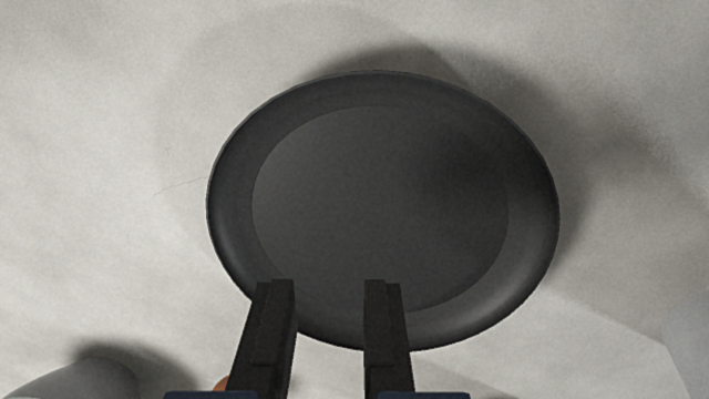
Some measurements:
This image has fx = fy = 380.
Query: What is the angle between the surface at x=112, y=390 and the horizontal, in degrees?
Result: 60
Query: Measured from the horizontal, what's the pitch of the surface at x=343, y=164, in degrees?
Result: 0
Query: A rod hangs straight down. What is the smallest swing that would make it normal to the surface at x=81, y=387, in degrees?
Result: 64
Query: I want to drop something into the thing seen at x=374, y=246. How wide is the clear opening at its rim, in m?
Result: 0.158
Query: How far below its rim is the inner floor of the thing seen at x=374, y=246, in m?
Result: 0.013
